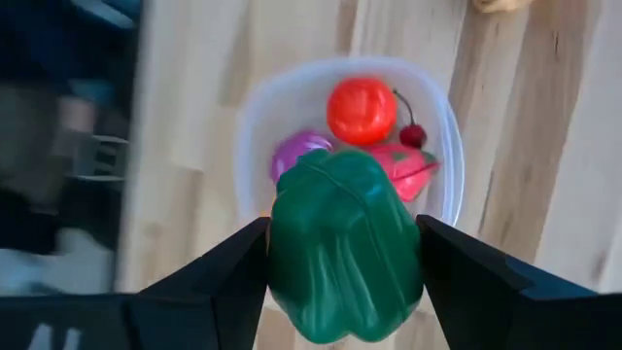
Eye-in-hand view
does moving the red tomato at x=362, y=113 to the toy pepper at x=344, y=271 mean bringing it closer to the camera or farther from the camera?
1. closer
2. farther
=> 1
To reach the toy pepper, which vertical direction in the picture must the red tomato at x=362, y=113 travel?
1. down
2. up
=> 1
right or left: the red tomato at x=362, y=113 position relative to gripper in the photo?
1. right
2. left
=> 1
